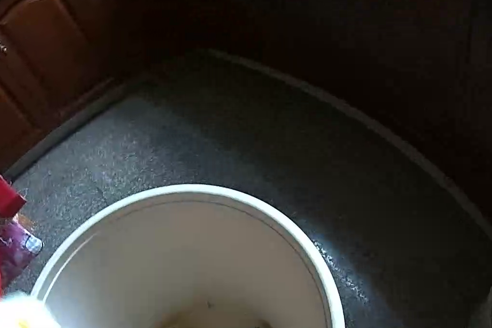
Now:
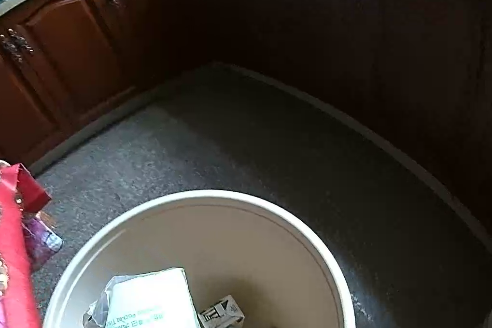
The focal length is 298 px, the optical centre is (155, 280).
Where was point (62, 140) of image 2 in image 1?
[42, 137]
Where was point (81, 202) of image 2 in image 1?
[64, 198]
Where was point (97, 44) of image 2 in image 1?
[72, 37]
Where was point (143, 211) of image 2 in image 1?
[113, 213]
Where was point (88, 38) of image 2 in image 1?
[62, 33]
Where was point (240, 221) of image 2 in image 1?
[216, 216]
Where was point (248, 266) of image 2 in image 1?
[230, 262]
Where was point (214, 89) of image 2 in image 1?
[194, 75]
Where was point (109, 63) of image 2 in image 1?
[85, 55]
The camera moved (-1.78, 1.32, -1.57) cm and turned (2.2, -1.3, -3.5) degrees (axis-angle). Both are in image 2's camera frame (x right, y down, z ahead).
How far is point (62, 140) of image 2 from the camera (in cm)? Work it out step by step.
In image 1: (42, 137)
Lens distortion: too large to triangulate
Depth ~ 125.6 cm
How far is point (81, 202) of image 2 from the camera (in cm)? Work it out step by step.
In image 1: (64, 198)
Lens distortion: too large to triangulate
Depth ~ 111.5 cm
